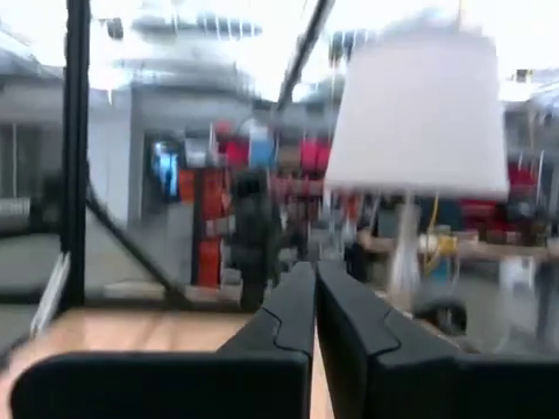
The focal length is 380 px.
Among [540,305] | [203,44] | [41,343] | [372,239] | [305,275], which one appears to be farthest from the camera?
[203,44]

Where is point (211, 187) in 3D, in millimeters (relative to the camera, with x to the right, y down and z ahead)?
(-463, -146, 2546)

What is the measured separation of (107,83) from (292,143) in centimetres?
292.8

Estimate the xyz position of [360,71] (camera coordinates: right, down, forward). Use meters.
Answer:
(0.115, -0.195, 0.532)

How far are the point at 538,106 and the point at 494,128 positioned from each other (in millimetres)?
5000

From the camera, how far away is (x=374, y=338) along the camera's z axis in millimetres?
62

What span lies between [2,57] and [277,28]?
291.9 cm

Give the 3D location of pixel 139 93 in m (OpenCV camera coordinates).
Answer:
(-1.601, -1.322, 4.242)

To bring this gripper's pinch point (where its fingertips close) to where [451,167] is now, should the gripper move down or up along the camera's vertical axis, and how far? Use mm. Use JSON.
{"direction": "up", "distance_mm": 70}

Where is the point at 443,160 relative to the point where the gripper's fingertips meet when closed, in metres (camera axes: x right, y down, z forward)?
(0.191, -0.079, 0.350)

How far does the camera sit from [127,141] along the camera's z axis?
167.60 inches

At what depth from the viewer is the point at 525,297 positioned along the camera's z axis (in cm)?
362.0

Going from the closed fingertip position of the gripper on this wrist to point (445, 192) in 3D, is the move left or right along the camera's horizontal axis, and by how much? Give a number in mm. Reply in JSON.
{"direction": "right", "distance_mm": 195}

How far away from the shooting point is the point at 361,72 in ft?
1.735

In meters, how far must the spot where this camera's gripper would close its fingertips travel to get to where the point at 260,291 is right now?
0.666

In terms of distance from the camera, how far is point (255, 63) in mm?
4152

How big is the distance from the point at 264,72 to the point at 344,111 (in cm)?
394.3

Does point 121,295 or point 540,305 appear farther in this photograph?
point 540,305

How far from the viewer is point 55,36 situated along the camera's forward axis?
12.122 feet

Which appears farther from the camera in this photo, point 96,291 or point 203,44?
point 203,44

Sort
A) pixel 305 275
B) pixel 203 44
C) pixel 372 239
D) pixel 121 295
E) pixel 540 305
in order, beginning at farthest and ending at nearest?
pixel 203 44 → pixel 540 305 → pixel 372 239 → pixel 121 295 → pixel 305 275

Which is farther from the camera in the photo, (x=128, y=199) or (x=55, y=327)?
(x=128, y=199)

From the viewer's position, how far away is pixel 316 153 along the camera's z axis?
2346mm

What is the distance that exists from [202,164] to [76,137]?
190.0 cm

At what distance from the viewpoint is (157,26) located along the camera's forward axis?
3693 mm

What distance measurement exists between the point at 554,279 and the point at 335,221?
1.640m

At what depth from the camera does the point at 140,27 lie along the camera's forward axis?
3.717 meters
